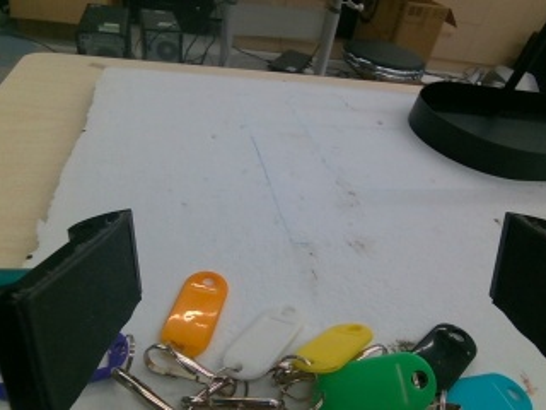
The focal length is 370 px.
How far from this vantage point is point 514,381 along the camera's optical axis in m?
0.17

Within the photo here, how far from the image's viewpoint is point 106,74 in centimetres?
36.7

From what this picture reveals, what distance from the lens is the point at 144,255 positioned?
19.9 cm

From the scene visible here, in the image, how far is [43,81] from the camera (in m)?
0.37

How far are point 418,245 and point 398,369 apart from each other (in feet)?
0.38

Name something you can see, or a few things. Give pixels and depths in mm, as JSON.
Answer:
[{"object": "orange tag", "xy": [193, 311], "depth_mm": 172}]

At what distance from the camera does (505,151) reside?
32.0 centimetres

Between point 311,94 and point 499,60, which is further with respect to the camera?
point 499,60

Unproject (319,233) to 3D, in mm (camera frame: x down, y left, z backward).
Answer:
(18, -30, -236)

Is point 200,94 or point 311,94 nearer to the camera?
point 200,94

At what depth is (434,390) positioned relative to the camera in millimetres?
142

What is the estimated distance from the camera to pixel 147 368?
153 mm

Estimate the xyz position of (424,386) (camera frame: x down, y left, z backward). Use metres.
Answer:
(0.072, -0.059, -0.144)

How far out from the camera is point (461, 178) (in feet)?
1.05

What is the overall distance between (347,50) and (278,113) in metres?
1.11

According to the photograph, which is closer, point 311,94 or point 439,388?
point 439,388

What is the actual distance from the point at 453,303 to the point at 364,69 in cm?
121.9

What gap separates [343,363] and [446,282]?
0.351 feet
